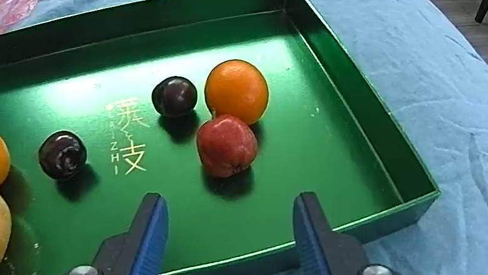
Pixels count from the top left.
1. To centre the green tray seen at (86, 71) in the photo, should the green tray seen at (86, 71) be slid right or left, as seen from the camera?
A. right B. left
A
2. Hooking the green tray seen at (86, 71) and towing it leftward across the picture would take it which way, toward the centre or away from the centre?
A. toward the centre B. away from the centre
B
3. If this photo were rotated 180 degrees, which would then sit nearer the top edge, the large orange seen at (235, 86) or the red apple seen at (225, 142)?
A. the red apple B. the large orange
A
